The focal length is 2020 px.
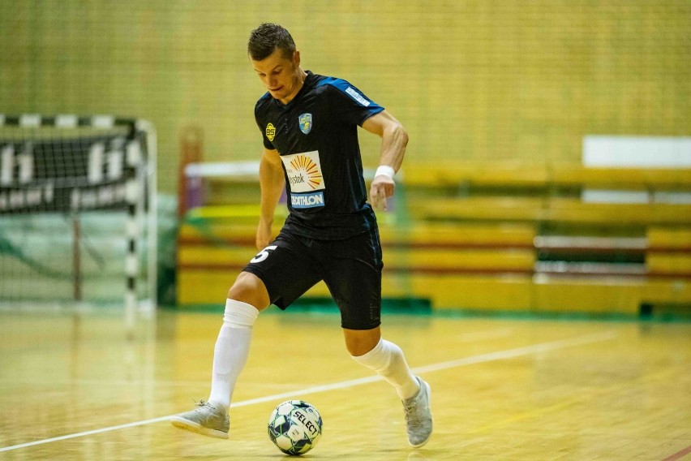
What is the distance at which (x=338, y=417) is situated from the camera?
11492mm

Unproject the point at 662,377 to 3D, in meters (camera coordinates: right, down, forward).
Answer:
(2.44, 1.13, 15.57)

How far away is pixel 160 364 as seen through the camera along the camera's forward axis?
16.8 metres

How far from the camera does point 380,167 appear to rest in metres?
8.45

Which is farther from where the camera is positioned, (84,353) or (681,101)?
(681,101)

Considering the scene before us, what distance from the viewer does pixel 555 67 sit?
1234 inches

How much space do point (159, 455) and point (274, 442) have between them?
20.7 inches

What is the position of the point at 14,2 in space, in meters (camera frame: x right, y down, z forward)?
(-5.39, -3.71, 32.84)

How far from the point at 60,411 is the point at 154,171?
1894 centimetres

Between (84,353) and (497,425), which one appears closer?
(497,425)

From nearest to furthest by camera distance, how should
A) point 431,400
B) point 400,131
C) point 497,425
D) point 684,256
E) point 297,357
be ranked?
point 400,131 → point 497,425 → point 431,400 → point 297,357 → point 684,256

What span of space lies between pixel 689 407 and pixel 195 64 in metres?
21.1

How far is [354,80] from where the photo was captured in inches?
1259

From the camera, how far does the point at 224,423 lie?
28.7 feet

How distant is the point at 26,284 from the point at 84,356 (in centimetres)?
1131

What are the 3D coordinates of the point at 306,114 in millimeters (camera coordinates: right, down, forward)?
(-179, -540, 9383)

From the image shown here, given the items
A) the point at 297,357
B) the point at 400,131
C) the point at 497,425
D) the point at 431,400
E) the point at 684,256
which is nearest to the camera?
the point at 400,131

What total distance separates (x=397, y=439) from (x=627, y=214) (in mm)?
19648

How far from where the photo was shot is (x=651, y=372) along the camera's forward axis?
16187 millimetres

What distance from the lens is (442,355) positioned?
1875cm

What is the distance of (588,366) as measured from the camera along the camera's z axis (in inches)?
669

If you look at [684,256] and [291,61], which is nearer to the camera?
[291,61]

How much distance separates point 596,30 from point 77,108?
27.9 ft
